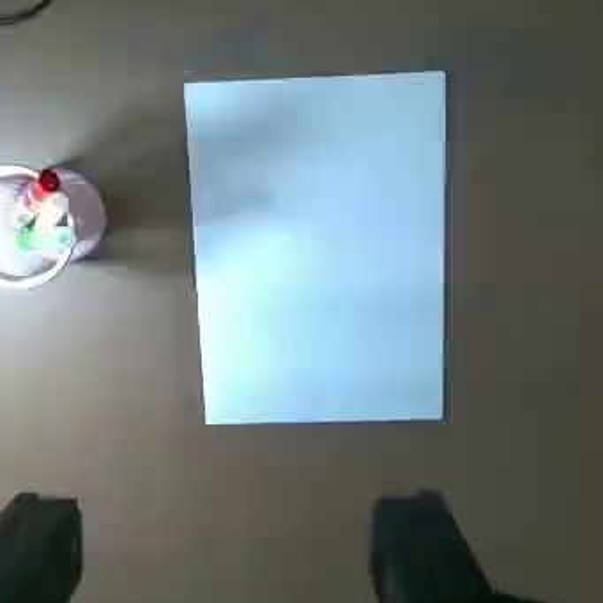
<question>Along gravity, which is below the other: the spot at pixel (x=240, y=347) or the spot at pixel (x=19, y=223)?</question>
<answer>The spot at pixel (x=240, y=347)</answer>
